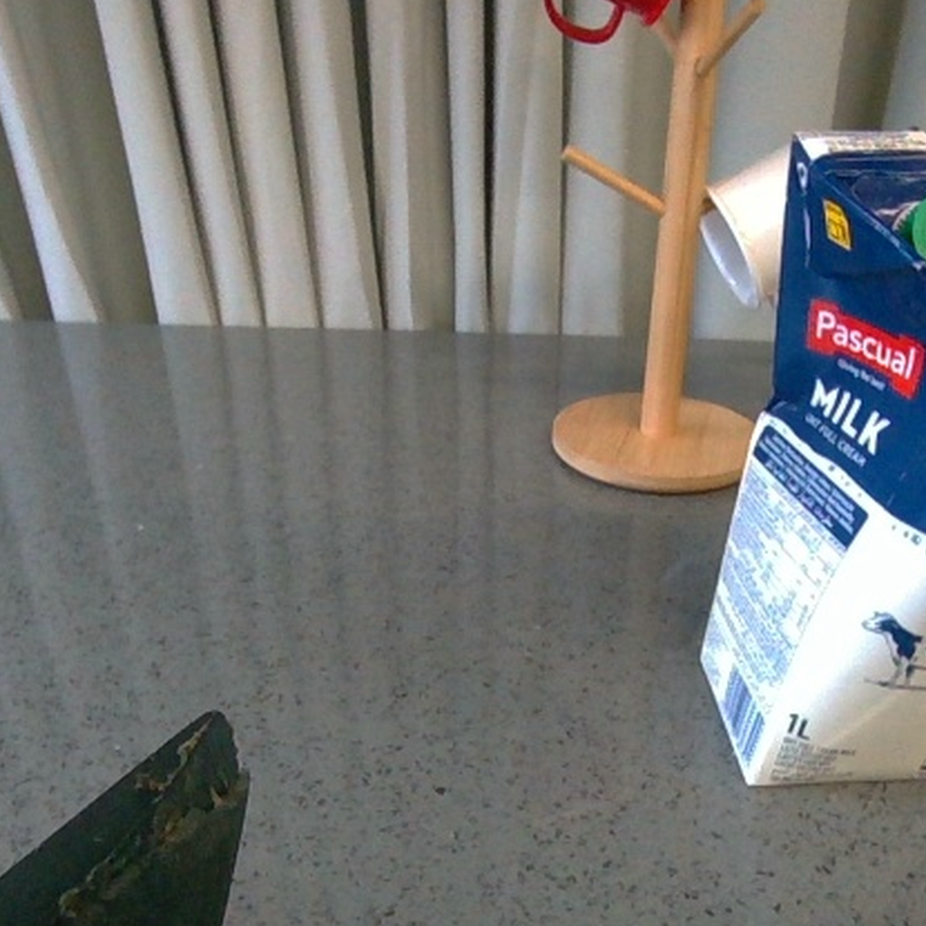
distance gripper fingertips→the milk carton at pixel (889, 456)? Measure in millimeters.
183
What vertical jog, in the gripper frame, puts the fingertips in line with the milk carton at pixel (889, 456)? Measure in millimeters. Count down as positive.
36
